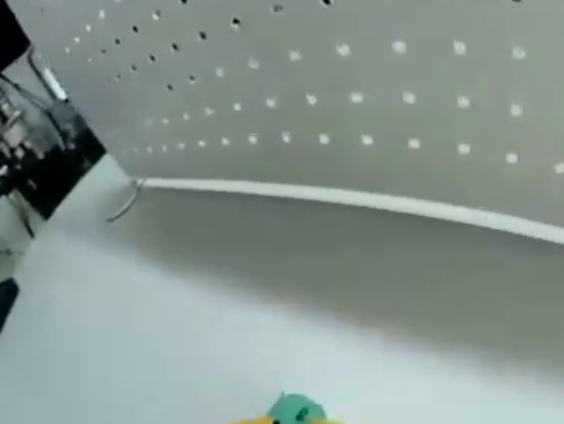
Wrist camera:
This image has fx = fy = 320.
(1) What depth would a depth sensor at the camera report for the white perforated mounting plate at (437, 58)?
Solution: Around 4.5 inches.
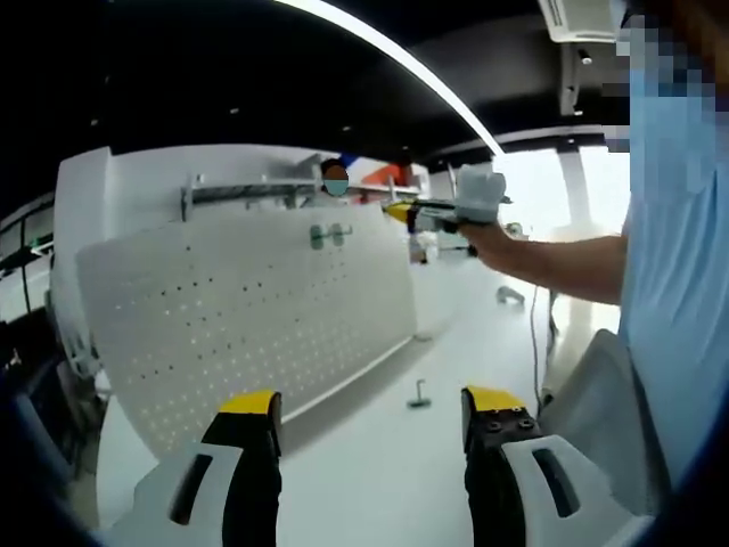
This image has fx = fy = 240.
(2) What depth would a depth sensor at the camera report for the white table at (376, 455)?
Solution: Around 11.2 inches.
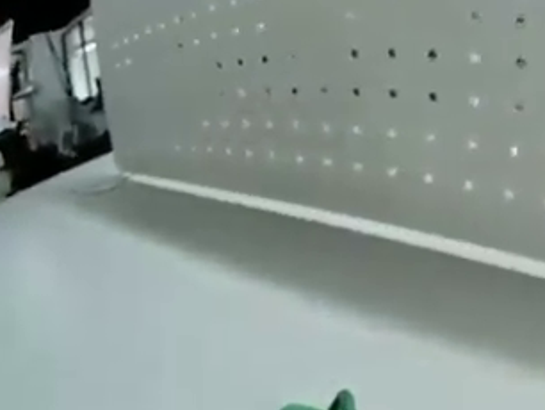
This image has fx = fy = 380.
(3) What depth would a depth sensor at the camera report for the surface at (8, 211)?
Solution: Around 18.7 inches.
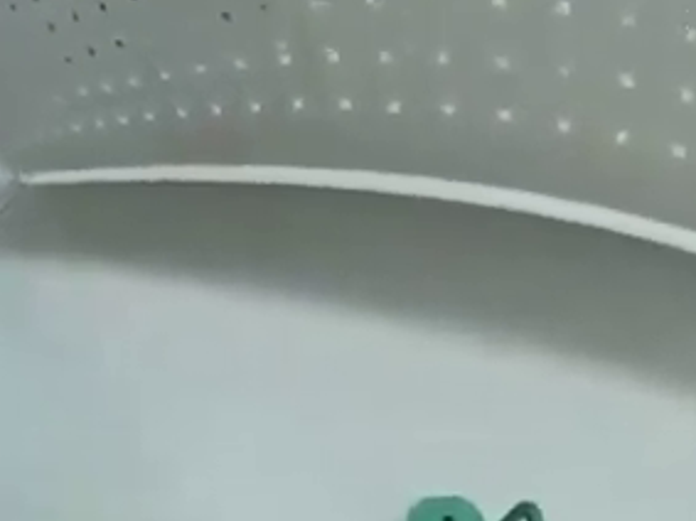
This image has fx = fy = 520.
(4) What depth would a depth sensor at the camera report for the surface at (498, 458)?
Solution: Around 6.0 inches.
